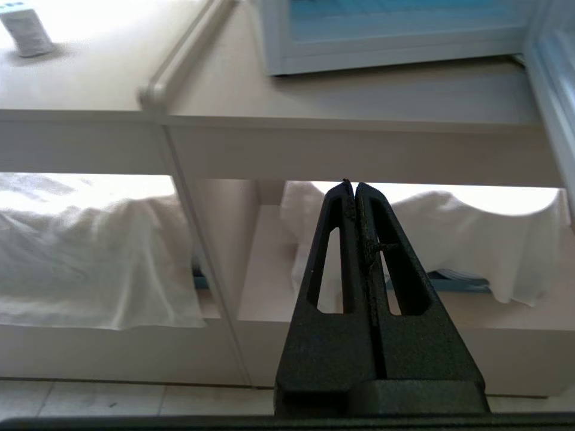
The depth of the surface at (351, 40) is 47 centimeters.
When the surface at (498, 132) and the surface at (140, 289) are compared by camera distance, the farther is the surface at (140, 289).
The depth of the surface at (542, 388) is 97 centimeters.
